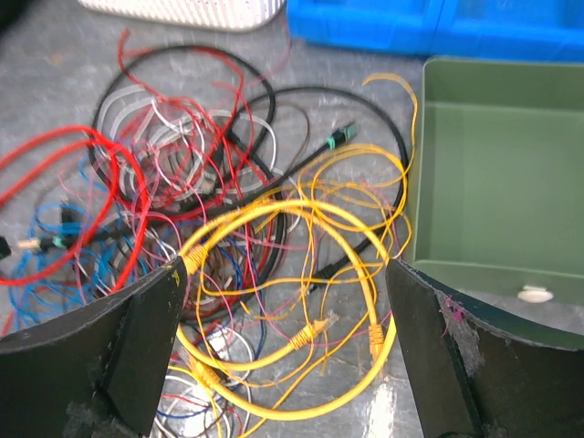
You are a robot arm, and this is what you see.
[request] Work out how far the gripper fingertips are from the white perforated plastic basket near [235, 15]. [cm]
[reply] 37.5 centimeters away.
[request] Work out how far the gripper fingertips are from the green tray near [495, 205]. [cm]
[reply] 26.0 centimeters away.
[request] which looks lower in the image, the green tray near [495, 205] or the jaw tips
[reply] In the image, the jaw tips appear lower than the green tray near [495, 205].
